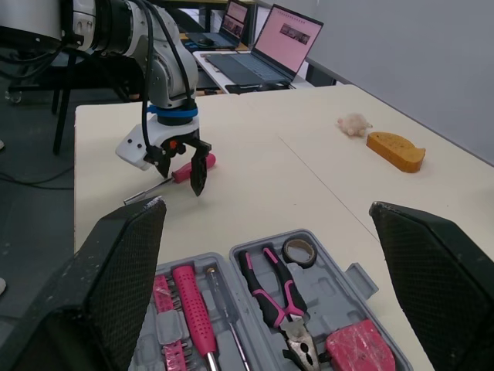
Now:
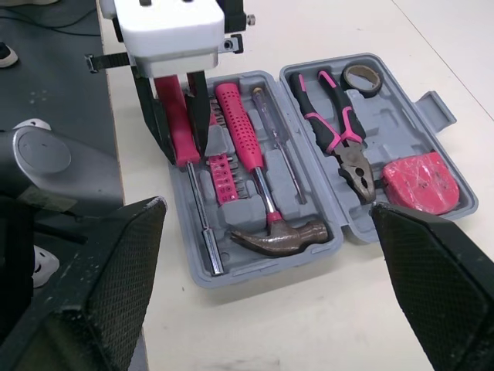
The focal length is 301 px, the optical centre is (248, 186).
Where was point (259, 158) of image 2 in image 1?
[212, 341]
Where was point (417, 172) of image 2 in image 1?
[354, 343]
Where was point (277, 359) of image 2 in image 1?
out of view
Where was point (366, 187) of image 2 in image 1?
[311, 364]
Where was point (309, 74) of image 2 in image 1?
[254, 250]
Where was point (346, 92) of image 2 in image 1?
[286, 265]
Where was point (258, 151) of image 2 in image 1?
[210, 334]
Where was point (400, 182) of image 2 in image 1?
[341, 355]
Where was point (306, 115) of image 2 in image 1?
[253, 292]
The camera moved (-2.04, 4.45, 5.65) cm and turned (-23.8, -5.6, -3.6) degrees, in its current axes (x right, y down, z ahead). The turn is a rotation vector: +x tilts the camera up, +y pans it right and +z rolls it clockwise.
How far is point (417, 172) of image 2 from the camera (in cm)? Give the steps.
In image 1: (354, 343)
Lens distortion: small
Without the rotation = (354, 343) rotated by (23.8, 5.6, 3.6) degrees = (368, 215)
Disparity in x = 368 - 417 = -49 px
Pixels from centre = 368 - 248 = 120 px
Depth = (focal length * move right - pixels from centre * move ahead) / disparity = (301 * (-2.04) - 120 * 5.65) / (-49) = (-614.04 - 678) / (-49) = -1292.04 / (-49) = 26.4 cm
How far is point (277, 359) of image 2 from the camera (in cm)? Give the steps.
In image 1: out of view, so can't triangulate
Depth by eye: about 21.3 cm
